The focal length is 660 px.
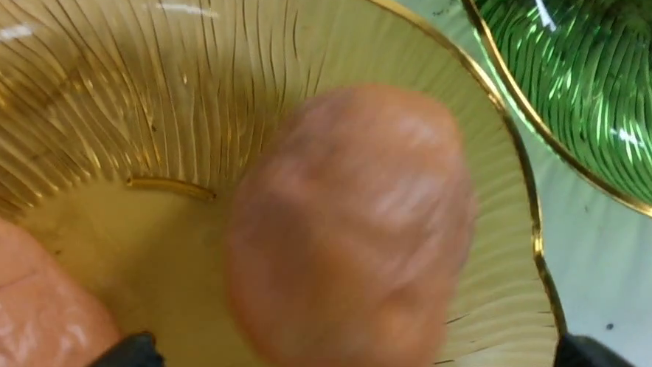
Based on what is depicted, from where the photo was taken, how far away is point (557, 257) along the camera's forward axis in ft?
0.80

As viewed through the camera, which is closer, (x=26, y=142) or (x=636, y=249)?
(x=26, y=142)

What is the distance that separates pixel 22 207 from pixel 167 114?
52mm

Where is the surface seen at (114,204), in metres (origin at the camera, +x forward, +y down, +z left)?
(0.209, 0.007, 0.066)

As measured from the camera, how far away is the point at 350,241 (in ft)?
0.56

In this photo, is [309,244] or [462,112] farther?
[462,112]

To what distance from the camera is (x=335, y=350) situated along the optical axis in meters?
0.17

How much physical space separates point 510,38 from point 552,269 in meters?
0.09

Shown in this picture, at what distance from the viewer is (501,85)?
0.20m

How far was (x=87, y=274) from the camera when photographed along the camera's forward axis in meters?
0.21

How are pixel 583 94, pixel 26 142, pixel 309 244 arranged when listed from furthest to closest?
1. pixel 583 94
2. pixel 26 142
3. pixel 309 244

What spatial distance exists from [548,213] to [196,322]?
13.1 cm

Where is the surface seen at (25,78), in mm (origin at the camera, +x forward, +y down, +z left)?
(193, -29, 85)

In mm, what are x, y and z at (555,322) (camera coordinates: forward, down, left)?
(199, 42, -69)

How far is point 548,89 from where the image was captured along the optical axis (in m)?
0.23

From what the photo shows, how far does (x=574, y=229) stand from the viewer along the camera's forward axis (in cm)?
24.5

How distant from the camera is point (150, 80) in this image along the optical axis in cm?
20.2

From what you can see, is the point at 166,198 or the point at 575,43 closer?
the point at 166,198

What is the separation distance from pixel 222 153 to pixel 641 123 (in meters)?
0.15

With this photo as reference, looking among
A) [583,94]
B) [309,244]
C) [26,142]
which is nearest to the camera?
[309,244]

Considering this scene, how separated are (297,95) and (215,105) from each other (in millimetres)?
26

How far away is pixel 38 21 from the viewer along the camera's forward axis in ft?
0.61

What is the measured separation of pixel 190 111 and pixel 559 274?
14.4cm
